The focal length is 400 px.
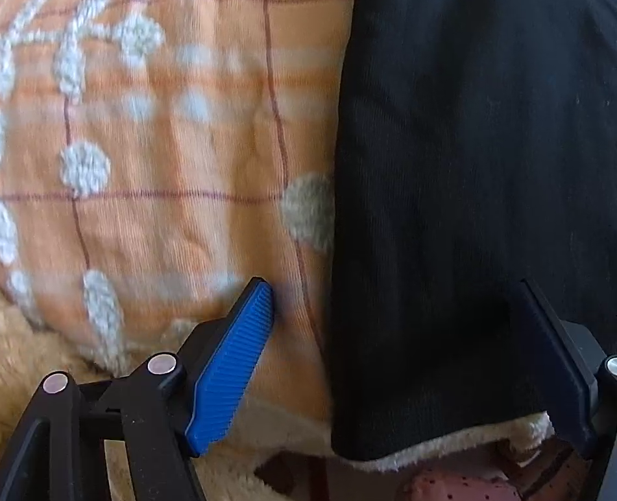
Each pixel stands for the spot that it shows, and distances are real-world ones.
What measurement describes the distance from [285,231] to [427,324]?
50 millimetres

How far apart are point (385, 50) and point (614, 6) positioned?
150 millimetres

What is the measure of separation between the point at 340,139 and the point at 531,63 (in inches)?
3.23

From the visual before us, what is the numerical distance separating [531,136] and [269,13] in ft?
0.340

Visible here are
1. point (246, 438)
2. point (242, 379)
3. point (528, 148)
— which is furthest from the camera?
point (246, 438)

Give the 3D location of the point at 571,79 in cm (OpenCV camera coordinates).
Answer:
(10.3, -6.6, 12.3)

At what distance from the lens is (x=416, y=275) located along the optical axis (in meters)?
0.112

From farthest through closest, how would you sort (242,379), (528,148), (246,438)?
(246,438) → (528,148) → (242,379)

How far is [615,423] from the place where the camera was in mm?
52

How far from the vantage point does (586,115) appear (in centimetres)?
12.3

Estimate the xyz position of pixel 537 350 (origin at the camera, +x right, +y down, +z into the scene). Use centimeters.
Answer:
(5.5, 2.7, 8.6)

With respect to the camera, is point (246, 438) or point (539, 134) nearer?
point (539, 134)

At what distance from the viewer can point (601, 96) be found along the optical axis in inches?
4.90

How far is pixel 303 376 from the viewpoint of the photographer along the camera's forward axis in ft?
0.402

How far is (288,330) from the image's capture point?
12.1 centimetres

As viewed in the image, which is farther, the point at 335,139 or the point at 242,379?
the point at 335,139

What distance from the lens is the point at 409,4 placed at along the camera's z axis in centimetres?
11.2

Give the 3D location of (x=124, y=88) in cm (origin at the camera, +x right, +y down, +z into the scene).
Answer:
(-6.4, -5.0, 11.6)

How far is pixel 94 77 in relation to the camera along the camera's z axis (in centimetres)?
11.5

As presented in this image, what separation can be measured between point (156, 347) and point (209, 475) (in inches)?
2.74

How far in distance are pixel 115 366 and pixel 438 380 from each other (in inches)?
4.12

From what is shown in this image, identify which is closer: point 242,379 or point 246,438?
point 242,379

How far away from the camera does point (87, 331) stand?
0.116 m
